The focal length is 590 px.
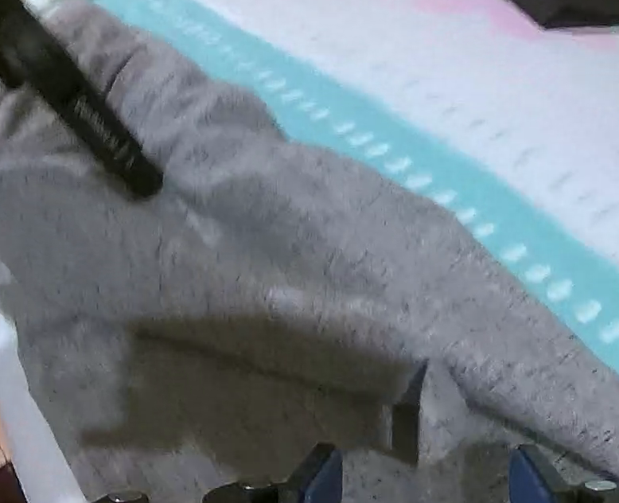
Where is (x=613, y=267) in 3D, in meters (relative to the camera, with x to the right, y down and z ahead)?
(0.153, 0.005, 0.270)

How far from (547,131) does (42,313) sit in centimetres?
31.4

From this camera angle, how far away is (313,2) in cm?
51.4

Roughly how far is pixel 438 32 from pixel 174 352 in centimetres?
36.6

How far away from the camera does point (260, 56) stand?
436mm

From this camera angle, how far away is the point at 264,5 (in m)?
0.513

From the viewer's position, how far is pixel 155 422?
193 mm

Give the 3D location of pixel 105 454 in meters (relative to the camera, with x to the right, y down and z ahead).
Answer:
(-0.072, 0.066, 0.185)

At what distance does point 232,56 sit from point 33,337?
277 mm

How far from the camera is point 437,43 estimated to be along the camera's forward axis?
44.8 centimetres

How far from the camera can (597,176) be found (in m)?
0.326

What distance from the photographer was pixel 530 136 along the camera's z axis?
1.158 feet

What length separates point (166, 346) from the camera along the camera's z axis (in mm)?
222

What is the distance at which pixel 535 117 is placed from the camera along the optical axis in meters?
0.370

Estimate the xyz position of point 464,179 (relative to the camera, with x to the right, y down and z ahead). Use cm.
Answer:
(8.5, -4.1, 32.0)

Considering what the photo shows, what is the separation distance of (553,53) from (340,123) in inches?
8.48

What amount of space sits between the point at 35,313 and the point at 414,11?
1.349 feet
